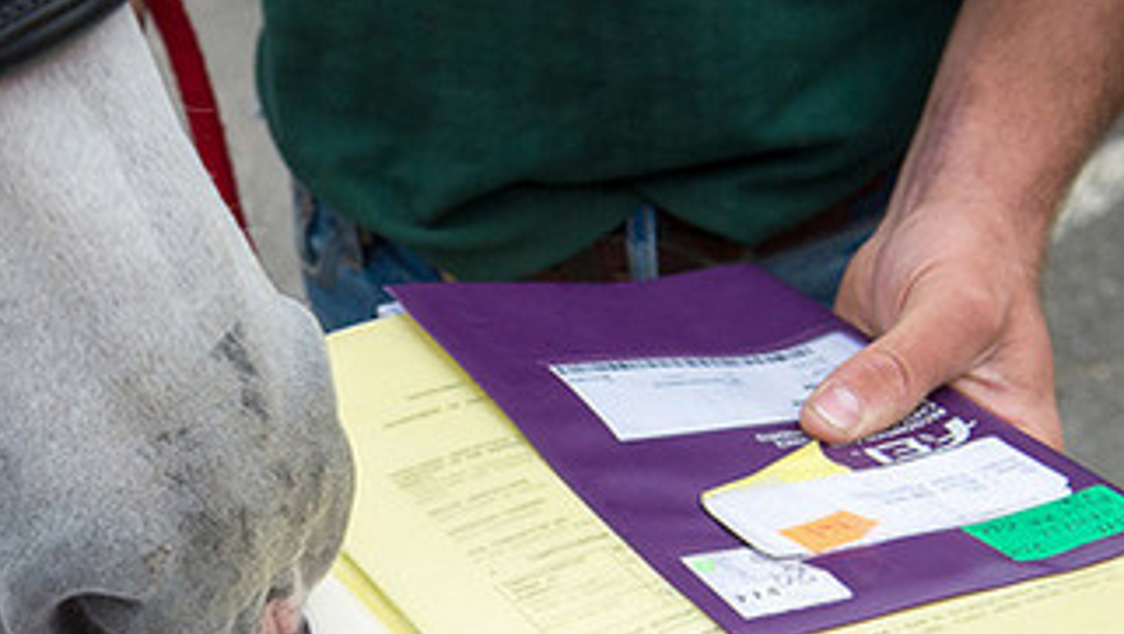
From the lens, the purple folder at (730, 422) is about 67.9 cm away.
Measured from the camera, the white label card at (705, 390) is 69.1 cm away.
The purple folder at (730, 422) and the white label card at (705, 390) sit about 1.7 cm from each other.
